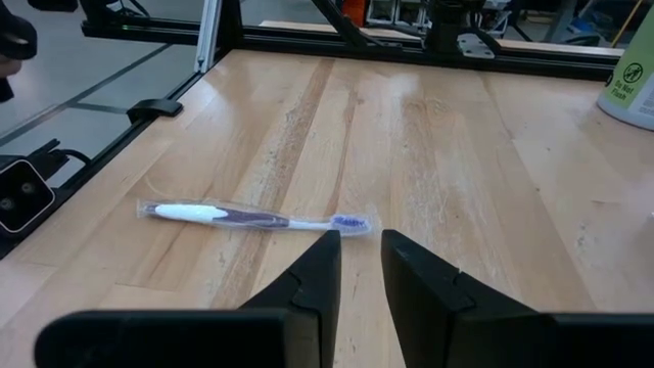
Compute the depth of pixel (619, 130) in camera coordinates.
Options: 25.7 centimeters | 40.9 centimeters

40.9 centimeters

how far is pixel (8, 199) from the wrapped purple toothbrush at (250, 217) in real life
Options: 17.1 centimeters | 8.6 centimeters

17.1 centimeters

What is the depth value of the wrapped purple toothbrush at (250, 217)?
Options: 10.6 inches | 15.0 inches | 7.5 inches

10.6 inches

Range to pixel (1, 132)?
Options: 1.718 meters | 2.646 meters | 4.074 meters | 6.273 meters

1.718 meters

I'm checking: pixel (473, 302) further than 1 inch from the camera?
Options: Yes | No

Yes

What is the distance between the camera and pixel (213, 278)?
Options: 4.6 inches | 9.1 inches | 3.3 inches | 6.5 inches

9.1 inches

